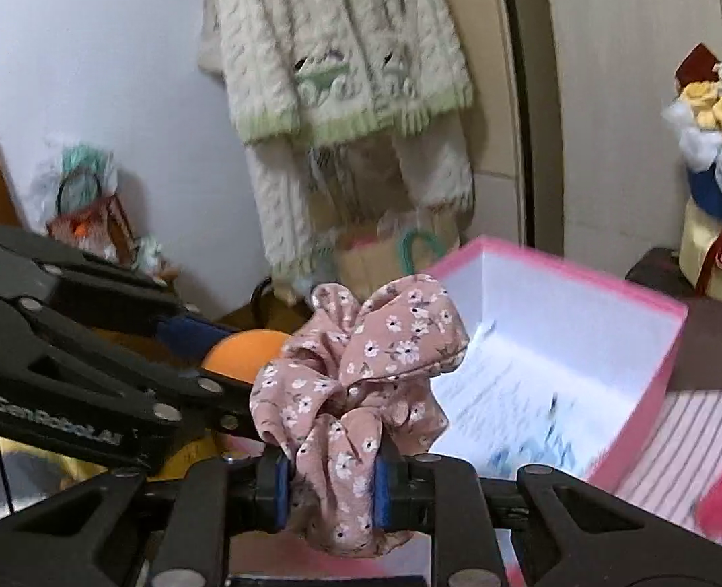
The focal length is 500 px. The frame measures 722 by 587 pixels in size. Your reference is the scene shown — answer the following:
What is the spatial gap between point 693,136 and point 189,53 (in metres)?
1.34

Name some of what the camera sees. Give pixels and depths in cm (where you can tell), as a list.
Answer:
- knitted cardigan (339,52): 93.0 cm
- pink floral scrunchie (359,382): 13.2 cm
- box (648,375)

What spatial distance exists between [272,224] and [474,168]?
1.887 ft

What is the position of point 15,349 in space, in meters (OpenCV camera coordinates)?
(-0.077, 0.011, 0.092)

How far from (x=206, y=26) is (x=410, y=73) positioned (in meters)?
0.67

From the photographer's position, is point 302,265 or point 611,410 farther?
point 302,265

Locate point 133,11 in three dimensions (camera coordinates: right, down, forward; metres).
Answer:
(-0.632, -0.828, 1.171)

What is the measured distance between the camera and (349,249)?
133.9cm

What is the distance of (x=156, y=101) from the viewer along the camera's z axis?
1.33 meters

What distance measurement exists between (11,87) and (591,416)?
4.829 feet

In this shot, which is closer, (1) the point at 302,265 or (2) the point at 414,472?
(2) the point at 414,472

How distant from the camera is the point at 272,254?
1123mm

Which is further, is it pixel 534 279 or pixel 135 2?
pixel 135 2

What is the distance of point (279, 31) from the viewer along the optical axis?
0.87 metres

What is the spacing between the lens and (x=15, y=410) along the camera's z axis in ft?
0.28

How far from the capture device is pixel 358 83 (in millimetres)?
972

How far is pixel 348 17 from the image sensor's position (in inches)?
36.87

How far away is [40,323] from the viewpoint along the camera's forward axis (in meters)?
0.11
